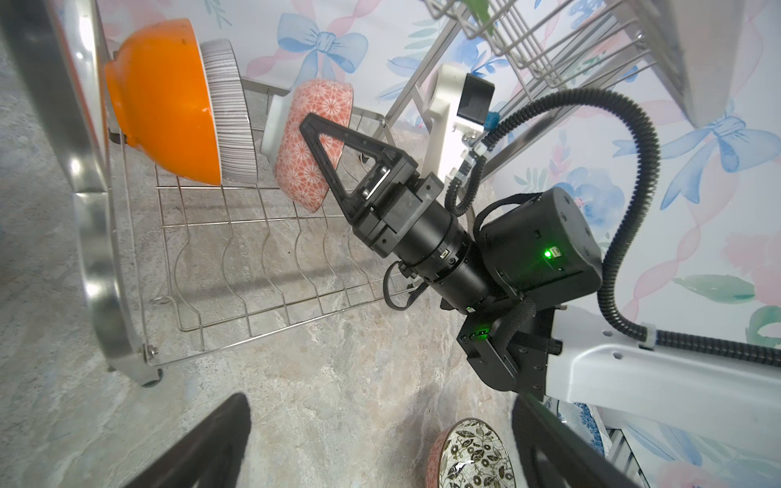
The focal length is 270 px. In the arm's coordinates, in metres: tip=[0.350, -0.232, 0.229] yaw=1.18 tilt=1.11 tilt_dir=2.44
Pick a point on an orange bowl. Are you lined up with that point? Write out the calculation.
Orange bowl: at (165, 106)
Spot straight below the gripper: (257, 423)
Offset right in the image ~ -0.124 m
Offset up in the image ~ 0.172 m
Image right, in the arm's axes = (cos(yaw), sin(yaw)) = (cos(1.18), sin(1.18)) = (0.381, 0.925)
Image up, in the arm's axes = (-sin(yaw), cos(yaw)) = (-0.925, 0.381)
Move = offset right * image right + offset up * image up = -0.124 * (0.381, 0.925) + 0.172 * (-0.925, 0.381) = (-0.206, -0.049) m
Target = tip + move = (0.350, -0.232) + (-0.206, -0.049) = (0.144, -0.281) m
Length of the move = sqrt((-0.206)**2 + (-0.049)**2) = 0.212 m
Lined up (within 0.02 m)? 0.212 >= 0.02, so no
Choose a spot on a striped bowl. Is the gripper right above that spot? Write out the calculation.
Striped bowl: at (230, 110)
Spot straight below the gripper: (257, 423)
Offset right in the image ~ -0.088 m
Offset up in the image ~ 0.188 m
Image right, in the arm's axes = (cos(yaw), sin(yaw)) = (cos(1.18), sin(1.18)) = (0.381, 0.925)
Image up, in the arm's axes = (-sin(yaw), cos(yaw)) = (-0.925, 0.381)
Move = offset right * image right + offset up * image up = -0.088 * (0.381, 0.925) + 0.188 * (-0.925, 0.381) = (-0.207, -0.010) m
Target = tip + move = (0.350, -0.232) + (-0.207, -0.010) = (0.143, -0.242) m
Length of the move = sqrt((-0.207)**2 + (-0.010)**2) = 0.207 m
Lined up (within 0.02 m)? 0.207 >= 0.02, so no
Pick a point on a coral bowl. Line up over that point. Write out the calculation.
Coral bowl: at (296, 169)
Spot straight below the gripper: (257, 423)
Offset right in the image ~ -0.033 m, after correcting for the viewing angle (in raw pixels, the point is right of the landing spot)
Offset up in the image ~ 0.163 m
Image right, in the arm's axes = (cos(yaw), sin(yaw)) = (cos(1.18), sin(1.18)) = (0.381, 0.925)
Image up, in the arm's axes = (-sin(yaw), cos(yaw)) = (-0.925, 0.381)
Move = offset right * image right + offset up * image up = -0.033 * (0.381, 0.925) + 0.163 * (-0.925, 0.381) = (-0.163, 0.032) m
Target = tip + move = (0.350, -0.232) + (-0.163, 0.032) = (0.187, -0.200) m
Length of the move = sqrt((-0.163)**2 + 0.032**2) = 0.166 m
Lined up before moving (within 0.02 m)? 0.166 >= 0.02, so no
